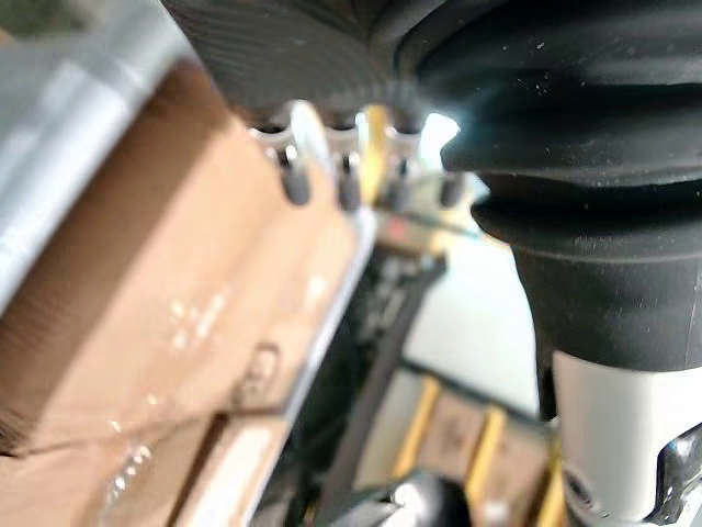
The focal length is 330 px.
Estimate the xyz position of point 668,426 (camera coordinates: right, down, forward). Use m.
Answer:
(0.066, 0.032, 0.071)

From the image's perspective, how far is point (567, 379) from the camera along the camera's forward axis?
3.24 inches

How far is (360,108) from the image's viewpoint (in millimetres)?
95

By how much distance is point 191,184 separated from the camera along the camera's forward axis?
0.596 ft

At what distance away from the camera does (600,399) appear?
0.250 feet

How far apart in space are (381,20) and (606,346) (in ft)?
0.255

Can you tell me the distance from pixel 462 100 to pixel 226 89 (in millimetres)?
62

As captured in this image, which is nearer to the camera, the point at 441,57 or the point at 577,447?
the point at 441,57

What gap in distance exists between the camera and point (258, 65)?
0.077 m

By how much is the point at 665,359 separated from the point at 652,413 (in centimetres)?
1.4

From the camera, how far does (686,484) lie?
8.1 cm

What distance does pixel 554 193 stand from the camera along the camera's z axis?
6.0 cm

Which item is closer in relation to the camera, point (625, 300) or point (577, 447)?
point (625, 300)

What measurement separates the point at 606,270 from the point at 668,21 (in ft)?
0.124

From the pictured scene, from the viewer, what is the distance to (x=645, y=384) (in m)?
0.070

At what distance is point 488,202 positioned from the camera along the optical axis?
70mm

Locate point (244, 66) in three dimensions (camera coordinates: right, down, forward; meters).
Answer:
(-0.027, -0.049, 0.077)

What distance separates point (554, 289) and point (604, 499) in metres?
0.063

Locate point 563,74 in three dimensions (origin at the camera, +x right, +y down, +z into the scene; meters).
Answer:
(0.029, -0.029, 0.048)

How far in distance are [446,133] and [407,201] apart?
5.5 centimetres
